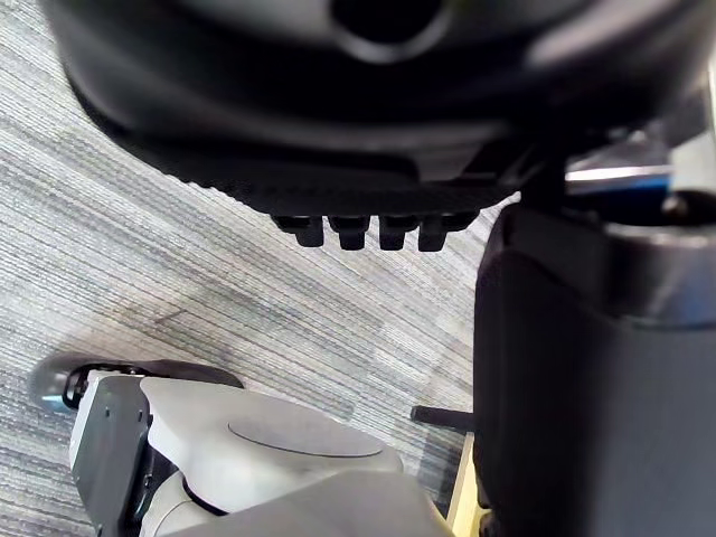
Can you tell how far the spot at (x=232, y=474) is from the camera (m)? No need to be exact. Answer: ~0.09 m.
Let me know the depth of the spot at (x=210, y=440). Give it in m. No need to be exact. Answer: ~0.10 m.
How far does the spot at (x=273, y=263) lie from the point of view of this shot (m)? No need to be exact. Answer: ~0.42 m.
